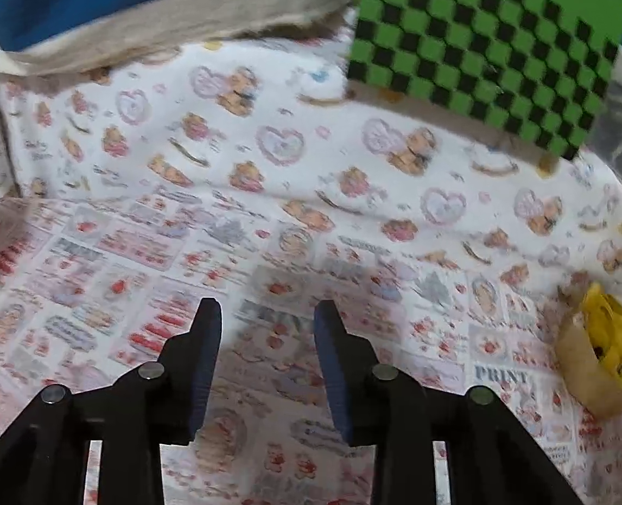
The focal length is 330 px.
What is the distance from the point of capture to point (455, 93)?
6.65 inches

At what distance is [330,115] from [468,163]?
0.106m

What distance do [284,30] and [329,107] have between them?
0.269 ft

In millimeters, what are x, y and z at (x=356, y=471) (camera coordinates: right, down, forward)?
(29, 119, 153)

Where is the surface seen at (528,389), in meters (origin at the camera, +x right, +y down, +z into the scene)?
(0.173, 0.110, 0.205)

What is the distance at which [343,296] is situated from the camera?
238 millimetres

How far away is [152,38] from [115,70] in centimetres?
5.3

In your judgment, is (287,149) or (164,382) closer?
(164,382)

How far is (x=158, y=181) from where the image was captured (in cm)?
28.5

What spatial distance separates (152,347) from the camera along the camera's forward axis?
0.594ft

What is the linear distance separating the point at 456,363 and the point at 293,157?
0.638 feet

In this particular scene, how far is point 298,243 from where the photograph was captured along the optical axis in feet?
0.888

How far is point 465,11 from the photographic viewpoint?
0.132 m

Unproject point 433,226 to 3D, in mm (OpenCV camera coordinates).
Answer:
(101, -19, 259)

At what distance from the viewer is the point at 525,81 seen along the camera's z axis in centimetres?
15.0

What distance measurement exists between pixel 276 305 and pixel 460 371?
14.2 centimetres

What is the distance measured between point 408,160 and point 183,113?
17.6cm

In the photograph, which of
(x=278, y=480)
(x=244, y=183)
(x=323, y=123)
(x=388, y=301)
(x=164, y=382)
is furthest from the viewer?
(x=244, y=183)

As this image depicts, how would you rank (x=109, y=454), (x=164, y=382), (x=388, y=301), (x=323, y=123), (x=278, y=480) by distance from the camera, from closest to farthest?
1. (x=109, y=454)
2. (x=164, y=382)
3. (x=278, y=480)
4. (x=323, y=123)
5. (x=388, y=301)

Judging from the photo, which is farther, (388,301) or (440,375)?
(388,301)

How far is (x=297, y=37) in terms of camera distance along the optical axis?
230 millimetres

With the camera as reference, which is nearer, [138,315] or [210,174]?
[138,315]

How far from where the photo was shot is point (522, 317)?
259mm
